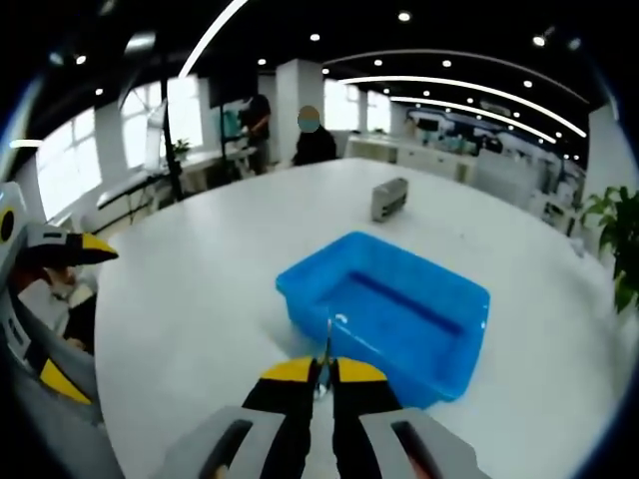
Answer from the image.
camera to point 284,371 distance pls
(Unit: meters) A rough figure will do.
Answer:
0.08m
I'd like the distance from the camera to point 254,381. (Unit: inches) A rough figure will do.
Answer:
6in
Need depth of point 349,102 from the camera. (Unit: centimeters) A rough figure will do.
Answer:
427cm
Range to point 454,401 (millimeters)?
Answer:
121mm
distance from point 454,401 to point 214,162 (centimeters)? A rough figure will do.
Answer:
215cm
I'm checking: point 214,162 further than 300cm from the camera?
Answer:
No
